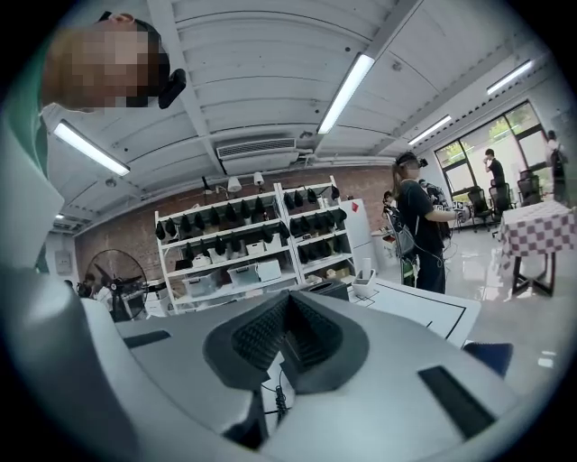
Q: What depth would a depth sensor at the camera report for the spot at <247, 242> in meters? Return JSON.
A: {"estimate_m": 2.49}
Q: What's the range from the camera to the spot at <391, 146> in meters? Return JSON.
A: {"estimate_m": 3.12}
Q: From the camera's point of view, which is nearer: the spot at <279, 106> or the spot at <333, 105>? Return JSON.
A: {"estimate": "spot at <333, 105>"}
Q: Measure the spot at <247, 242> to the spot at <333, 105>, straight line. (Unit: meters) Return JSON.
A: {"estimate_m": 2.52}
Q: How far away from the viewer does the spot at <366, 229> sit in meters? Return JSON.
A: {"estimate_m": 2.47}
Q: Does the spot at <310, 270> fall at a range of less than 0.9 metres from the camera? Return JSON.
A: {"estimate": false}
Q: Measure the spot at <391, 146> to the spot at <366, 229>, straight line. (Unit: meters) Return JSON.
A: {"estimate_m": 2.90}
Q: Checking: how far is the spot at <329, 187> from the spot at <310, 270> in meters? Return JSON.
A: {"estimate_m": 1.52}
